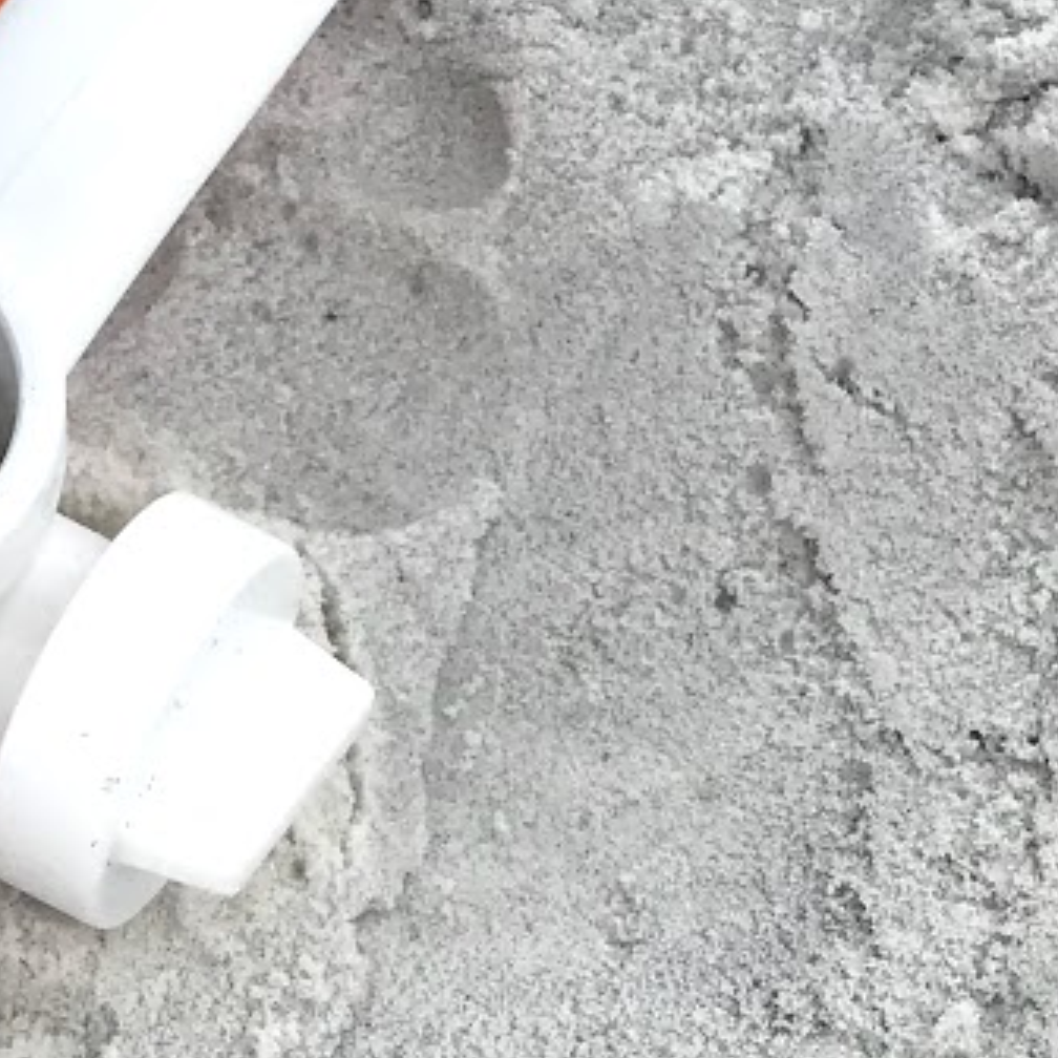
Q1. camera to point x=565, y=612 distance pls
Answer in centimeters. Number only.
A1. 83.9

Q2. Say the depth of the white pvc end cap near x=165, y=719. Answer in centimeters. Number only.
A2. 76.1

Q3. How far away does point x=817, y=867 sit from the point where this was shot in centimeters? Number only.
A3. 80.8

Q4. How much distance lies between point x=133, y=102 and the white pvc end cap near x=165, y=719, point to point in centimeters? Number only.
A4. 9.8

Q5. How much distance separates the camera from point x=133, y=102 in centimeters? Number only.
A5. 81.2

